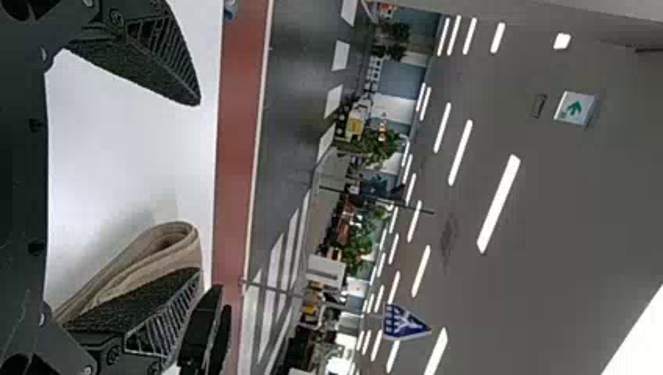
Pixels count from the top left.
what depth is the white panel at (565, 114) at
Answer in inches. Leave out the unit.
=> 105.2
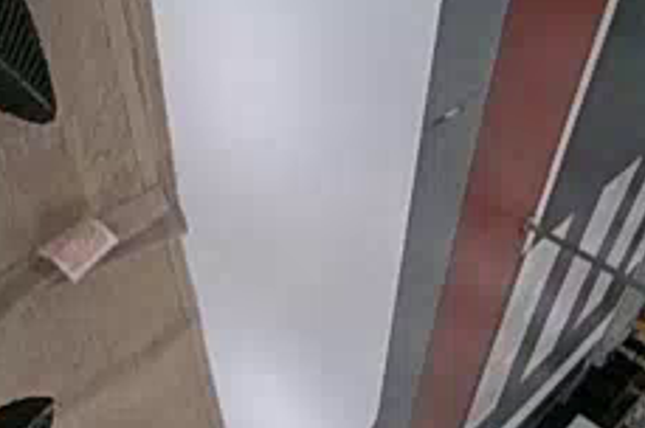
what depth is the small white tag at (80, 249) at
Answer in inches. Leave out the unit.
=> 11.6
